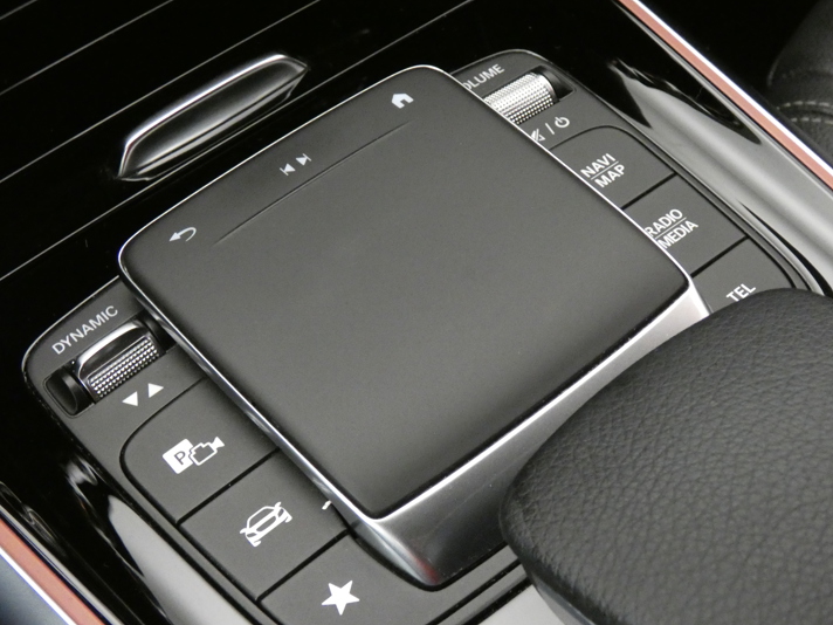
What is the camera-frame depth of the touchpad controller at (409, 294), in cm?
29.5
